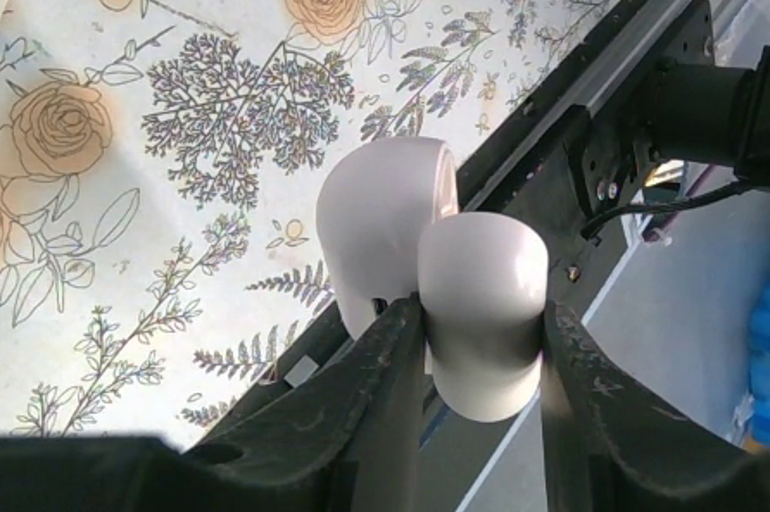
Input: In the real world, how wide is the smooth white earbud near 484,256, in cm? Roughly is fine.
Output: Approx. 2 cm.
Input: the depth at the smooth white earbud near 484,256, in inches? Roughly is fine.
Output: Approx. 5 in.
